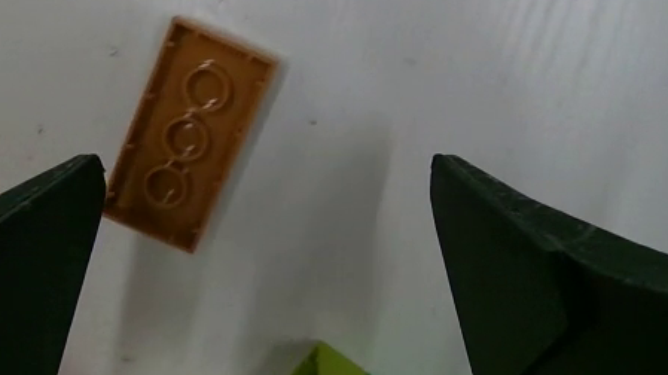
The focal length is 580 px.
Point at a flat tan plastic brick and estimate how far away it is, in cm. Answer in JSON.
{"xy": [189, 133], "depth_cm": 17.4}
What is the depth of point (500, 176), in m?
0.18
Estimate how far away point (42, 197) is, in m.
0.11
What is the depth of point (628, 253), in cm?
8.2
